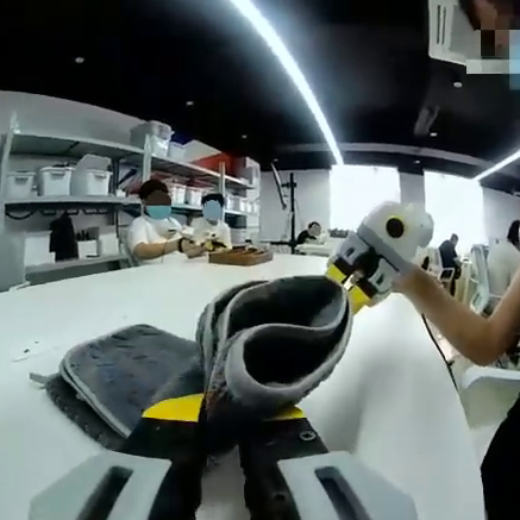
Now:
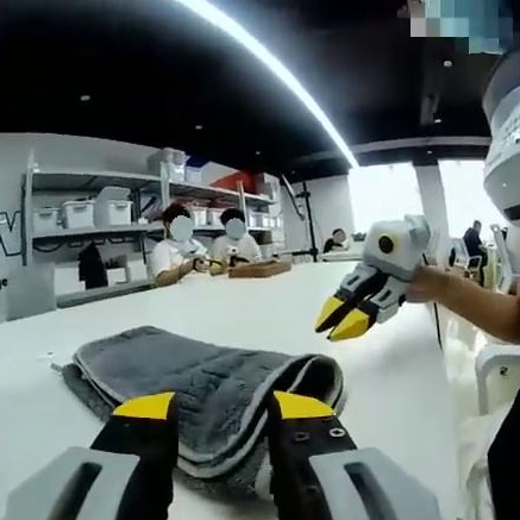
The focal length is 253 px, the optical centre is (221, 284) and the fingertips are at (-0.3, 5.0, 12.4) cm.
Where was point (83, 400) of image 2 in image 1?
[77, 422]
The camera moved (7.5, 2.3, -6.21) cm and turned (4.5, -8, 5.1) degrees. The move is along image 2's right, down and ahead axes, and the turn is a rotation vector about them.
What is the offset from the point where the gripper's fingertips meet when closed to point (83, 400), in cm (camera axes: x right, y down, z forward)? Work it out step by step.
Match in image 1: (77, 422)
Lens distortion: too large to triangulate
Depth by eye ≈ 24.0 cm
Right of the camera ≈ -16.0 cm
Down from the camera ≈ 13.5 cm
Offset = (right, down, depth) - fingertips = (-16.0, 13.5, 24.0) - (-0.3, 5.0, 12.4) = (-15.7, 8.5, 11.6) cm
Is that point where the fingertips would close? no
